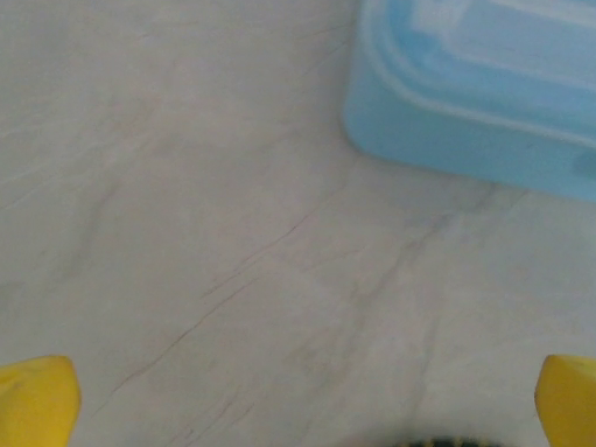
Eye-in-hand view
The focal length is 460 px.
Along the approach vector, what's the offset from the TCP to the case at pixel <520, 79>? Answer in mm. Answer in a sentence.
Moving straight along its axis, the tool tip reaches the level of the case at pixel <520, 79> after 59 millimeters.

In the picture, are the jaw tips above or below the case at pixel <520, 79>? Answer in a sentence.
In the picture, the jaw tips are below the case at pixel <520, 79>.

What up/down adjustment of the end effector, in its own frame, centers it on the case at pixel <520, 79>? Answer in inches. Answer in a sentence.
The gripper's vertical error to the case at pixel <520, 79>, expressed in its own frame, is 1.9 inches up.

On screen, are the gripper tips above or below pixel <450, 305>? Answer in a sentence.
The gripper tips appear below pixel <450, 305> in the 2D image.

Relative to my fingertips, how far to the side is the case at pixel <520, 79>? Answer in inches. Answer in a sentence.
The left-right offset of the case at pixel <520, 79> with respect to the end effector is 2.3 inches to the right.

